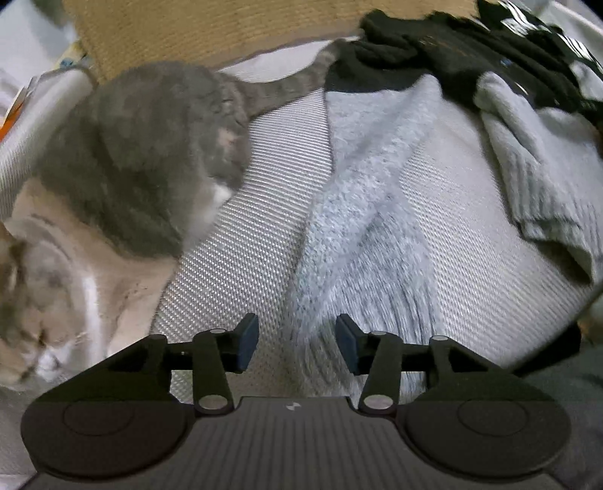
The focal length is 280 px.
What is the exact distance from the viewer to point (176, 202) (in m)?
0.193

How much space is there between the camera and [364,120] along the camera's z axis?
0.866 feet

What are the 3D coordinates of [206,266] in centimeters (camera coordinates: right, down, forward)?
(-7.4, 1.5, 21.9)

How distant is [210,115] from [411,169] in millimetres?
186

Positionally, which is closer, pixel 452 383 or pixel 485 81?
pixel 452 383

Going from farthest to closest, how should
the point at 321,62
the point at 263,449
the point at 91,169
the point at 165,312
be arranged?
the point at 321,62 → the point at 165,312 → the point at 91,169 → the point at 263,449

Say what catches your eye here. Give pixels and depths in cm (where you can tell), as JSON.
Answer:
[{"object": "grey tabby cat", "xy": [151, 151], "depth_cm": 17.3}, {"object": "mattress", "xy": [256, 234]}]

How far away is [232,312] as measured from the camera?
0.645ft

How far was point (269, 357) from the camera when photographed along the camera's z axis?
0.177 m

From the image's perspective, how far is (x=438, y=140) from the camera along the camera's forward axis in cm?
25.3

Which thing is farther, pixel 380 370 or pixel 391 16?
pixel 391 16

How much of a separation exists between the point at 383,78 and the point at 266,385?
0.362 metres

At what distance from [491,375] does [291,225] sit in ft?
0.598

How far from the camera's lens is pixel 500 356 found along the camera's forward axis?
0.496 ft

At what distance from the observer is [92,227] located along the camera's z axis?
0.529ft

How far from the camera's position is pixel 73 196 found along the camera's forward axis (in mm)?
152

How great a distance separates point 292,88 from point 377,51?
0.491 feet

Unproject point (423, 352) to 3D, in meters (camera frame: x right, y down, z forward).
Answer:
(0.046, 0.038, 0.089)
